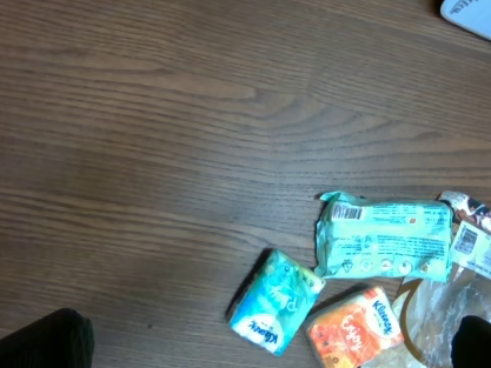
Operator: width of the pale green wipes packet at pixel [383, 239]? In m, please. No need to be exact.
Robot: ~0.06 m
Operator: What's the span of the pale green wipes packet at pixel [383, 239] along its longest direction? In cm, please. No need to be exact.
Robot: ~12 cm
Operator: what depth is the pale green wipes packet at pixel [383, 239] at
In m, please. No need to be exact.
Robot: ~0.33 m
